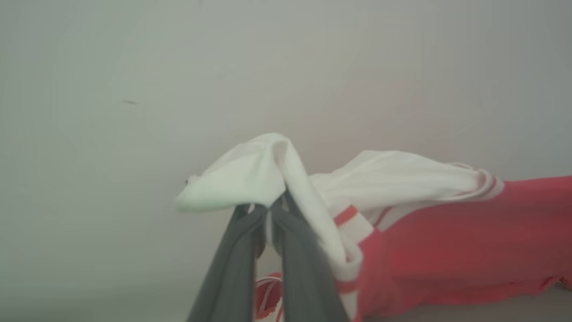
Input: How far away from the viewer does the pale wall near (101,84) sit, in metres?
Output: Around 0.212 metres
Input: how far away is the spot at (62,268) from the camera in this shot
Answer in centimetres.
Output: Around 30.9 centimetres
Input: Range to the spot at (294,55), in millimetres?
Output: Around 227 millimetres
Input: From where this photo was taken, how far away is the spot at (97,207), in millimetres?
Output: Around 266 millimetres
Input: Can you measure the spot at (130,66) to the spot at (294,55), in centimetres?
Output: Around 13.8 centimetres
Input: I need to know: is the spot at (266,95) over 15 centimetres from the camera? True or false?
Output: True
